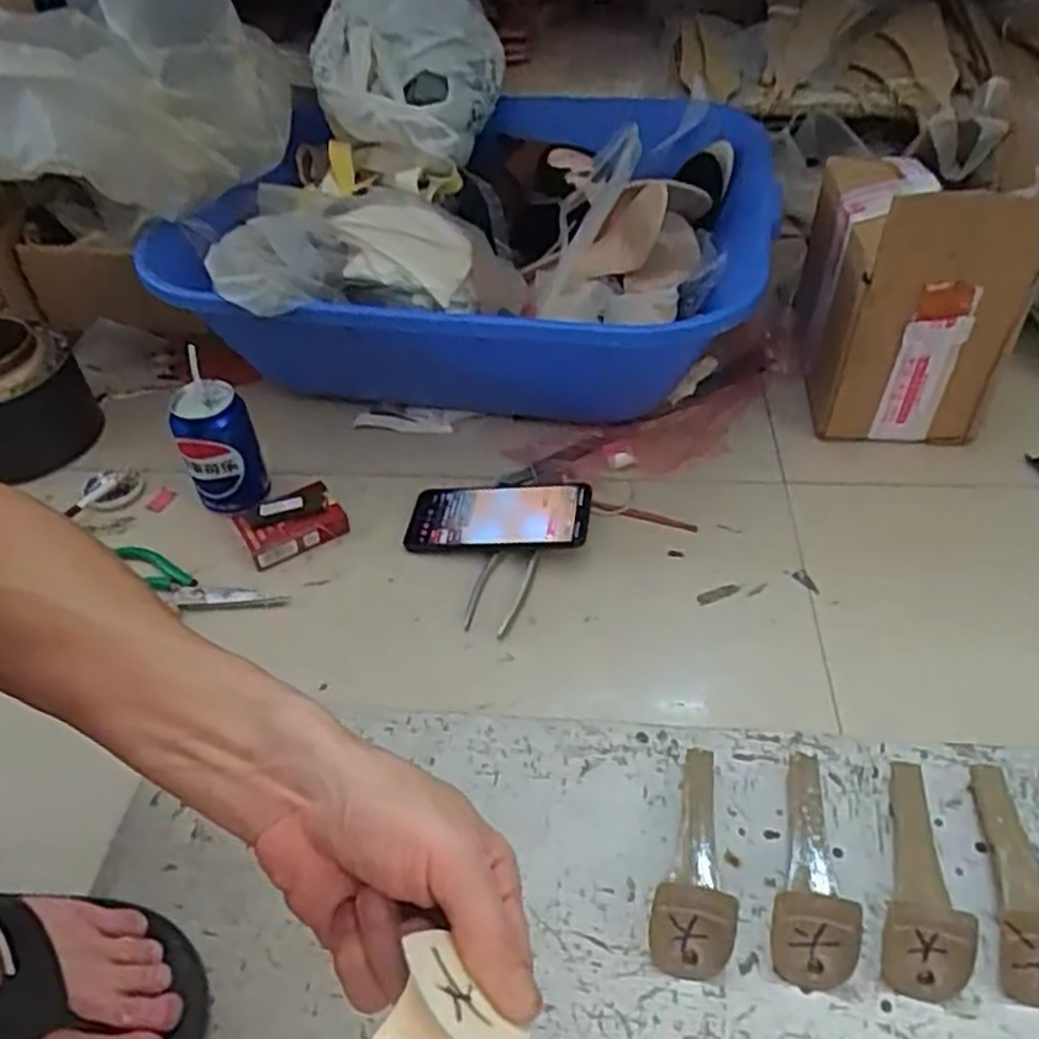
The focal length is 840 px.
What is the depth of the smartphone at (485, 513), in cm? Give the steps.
Edge pixels: (408, 521), (590, 514)
True span across the line of sight ~ 16.1 cm
Apparent span = sqrt((590 - 408)**2 + (521 - 514)**2) = 182 px
Depth = focal length * true span / apparent span = 840 * 16.1 / 182 = 74.3 cm
